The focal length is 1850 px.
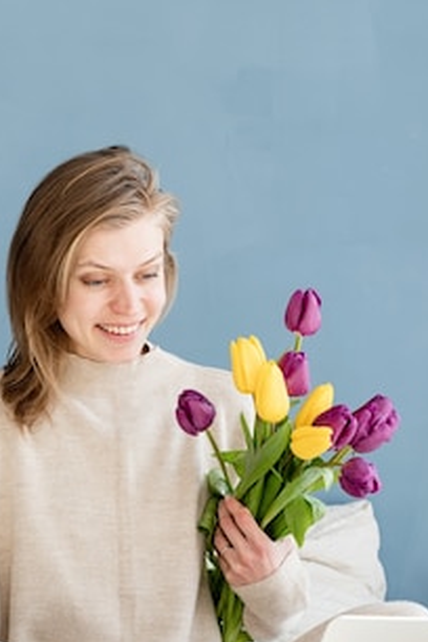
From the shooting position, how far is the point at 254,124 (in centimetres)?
378

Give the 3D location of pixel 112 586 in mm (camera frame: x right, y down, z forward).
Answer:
(-135, 354, 2443)

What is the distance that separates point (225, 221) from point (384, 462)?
59cm

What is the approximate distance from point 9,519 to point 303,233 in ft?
4.77

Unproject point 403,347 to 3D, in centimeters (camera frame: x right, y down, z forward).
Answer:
(39, 5, 381)

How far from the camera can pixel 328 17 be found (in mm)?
3834

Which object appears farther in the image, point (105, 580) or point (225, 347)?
point (225, 347)

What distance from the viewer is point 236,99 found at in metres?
3.77

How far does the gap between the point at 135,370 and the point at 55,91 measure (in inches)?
47.6

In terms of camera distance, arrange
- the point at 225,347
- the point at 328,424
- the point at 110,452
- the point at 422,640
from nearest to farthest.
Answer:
the point at 422,640 < the point at 328,424 < the point at 110,452 < the point at 225,347

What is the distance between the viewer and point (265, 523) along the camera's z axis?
7.67 ft

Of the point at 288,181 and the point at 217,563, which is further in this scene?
the point at 288,181

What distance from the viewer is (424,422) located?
3.80 m

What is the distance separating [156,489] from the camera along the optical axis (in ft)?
8.21

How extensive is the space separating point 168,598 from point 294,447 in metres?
0.41

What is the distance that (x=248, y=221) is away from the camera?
3754 millimetres

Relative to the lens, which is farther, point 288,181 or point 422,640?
point 288,181

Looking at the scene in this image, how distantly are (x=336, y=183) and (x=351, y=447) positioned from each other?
167 cm

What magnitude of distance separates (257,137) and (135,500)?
1446mm

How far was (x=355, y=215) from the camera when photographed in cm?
382

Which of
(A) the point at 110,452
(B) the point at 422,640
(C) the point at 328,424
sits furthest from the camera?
(A) the point at 110,452

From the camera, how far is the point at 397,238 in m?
3.83

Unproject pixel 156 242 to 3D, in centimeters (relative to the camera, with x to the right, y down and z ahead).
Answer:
(-8, -11, 250)
